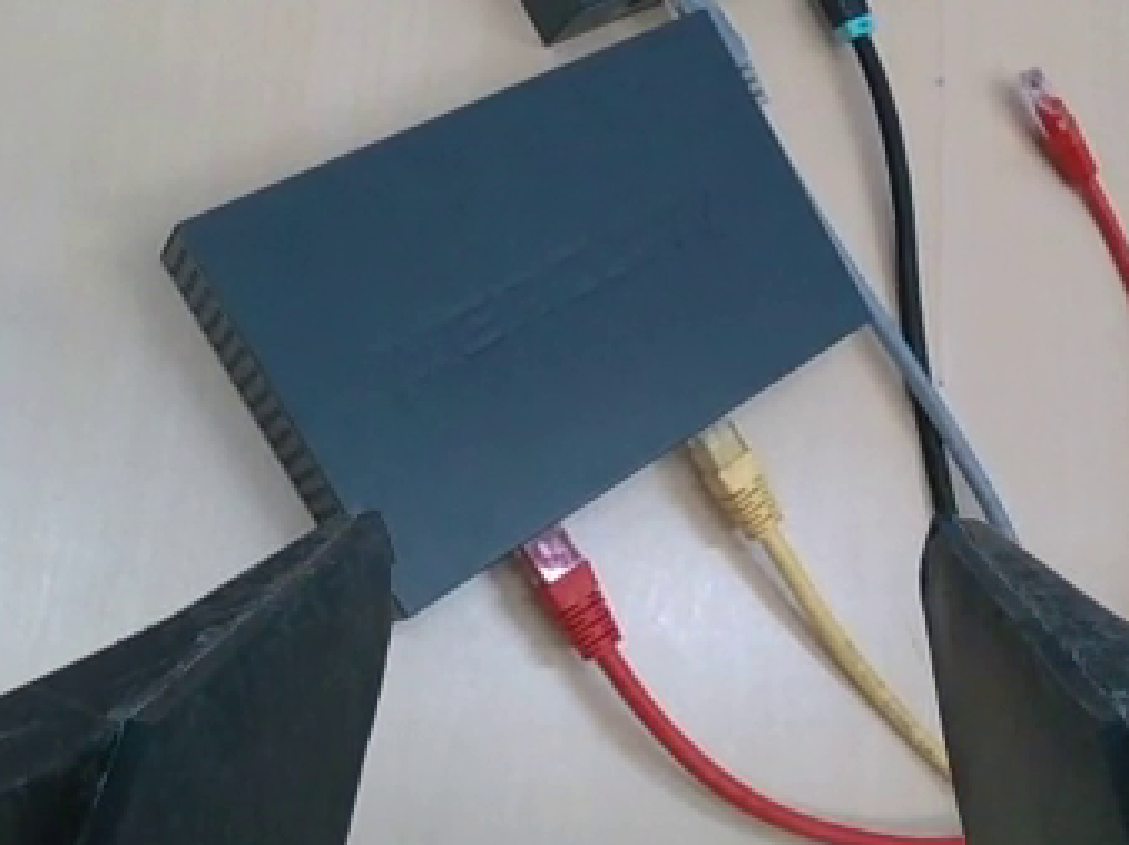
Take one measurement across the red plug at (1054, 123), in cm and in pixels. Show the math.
Actual size ≈ 4.4 cm
Opposite edges: (1028, 71), (1085, 184)
Size in pixels = √((1085 - 1028)² + (184 - 71)²) = 127 px
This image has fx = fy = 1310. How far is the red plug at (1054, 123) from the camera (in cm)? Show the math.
Distance = focal length × actual size / size in pixels = 1310 × 4.4 / 127 = 45.4 cm
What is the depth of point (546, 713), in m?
0.33
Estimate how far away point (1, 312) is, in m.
0.28
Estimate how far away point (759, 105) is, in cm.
36.8
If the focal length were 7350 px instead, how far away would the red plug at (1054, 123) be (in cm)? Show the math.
Distance = focal length × actual size / size in pixels = 7350 × 4.4 / 127 = 254.6 cm
